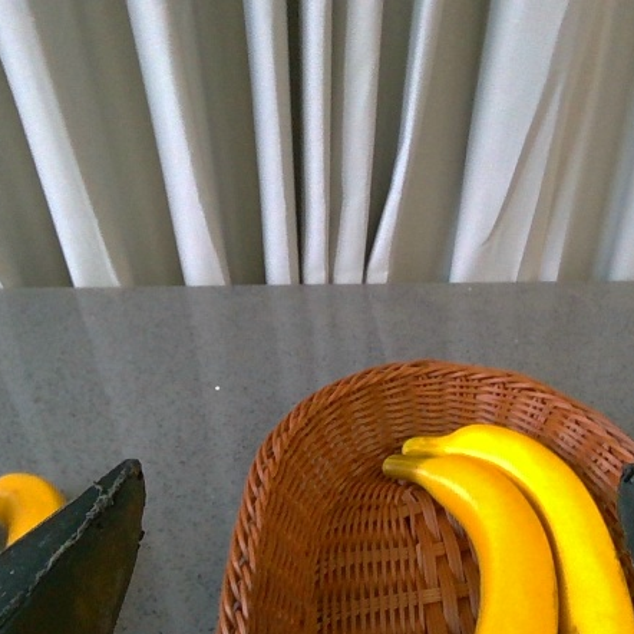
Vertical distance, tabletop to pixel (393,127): 0.180 m.
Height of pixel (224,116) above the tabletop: 0.190 m.
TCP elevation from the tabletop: 0.233 m.
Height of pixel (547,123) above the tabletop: 0.190 m.
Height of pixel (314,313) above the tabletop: 0.000 m.
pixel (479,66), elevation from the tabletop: 0.237 m.
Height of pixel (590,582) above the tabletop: 0.050 m.
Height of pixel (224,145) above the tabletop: 0.160 m.
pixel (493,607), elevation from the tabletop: 0.054 m.
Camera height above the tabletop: 0.307 m.
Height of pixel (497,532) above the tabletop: 0.052 m.
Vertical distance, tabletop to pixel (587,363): 0.000 m.
